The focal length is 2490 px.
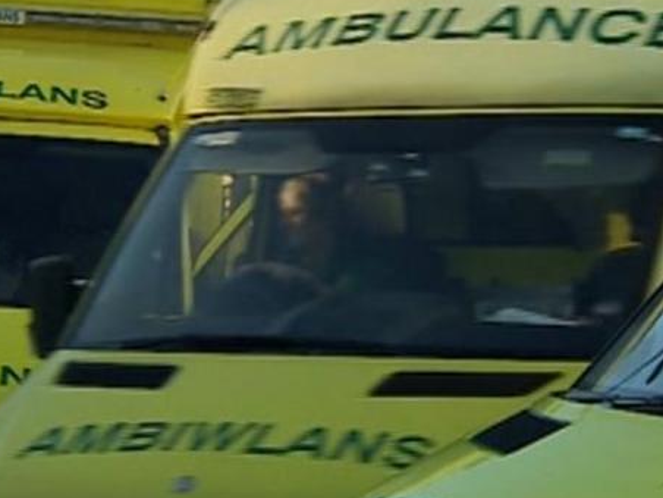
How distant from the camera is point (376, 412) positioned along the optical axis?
5.99 m

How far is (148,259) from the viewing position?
6.93 m

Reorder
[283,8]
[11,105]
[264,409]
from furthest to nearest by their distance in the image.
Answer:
[11,105] > [283,8] > [264,409]

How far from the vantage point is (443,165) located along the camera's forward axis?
6.68 m

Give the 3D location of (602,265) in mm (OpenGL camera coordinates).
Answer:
(699, -42, -6431)

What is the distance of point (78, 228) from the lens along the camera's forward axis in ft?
31.5

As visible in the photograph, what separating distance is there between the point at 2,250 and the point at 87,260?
1.10 ft

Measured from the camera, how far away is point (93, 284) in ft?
23.0

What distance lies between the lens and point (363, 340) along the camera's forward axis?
638 centimetres

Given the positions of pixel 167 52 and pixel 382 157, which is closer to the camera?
pixel 382 157

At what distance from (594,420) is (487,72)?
2.54 metres

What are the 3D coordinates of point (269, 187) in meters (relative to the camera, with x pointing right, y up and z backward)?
(-0.17, 0.17, -6.91)

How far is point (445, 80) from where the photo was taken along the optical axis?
267 inches

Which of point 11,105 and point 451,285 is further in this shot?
point 11,105

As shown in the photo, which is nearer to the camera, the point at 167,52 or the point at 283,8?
the point at 283,8

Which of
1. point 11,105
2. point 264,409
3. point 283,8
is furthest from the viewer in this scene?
point 11,105

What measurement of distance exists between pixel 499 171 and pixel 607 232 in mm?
363

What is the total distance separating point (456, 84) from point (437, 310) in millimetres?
691

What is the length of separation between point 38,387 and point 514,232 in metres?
1.31

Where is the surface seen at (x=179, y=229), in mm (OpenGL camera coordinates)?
(-427, 54, -6990)

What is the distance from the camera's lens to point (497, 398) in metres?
6.05

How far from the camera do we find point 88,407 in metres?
6.20

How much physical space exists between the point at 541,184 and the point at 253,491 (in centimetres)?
135
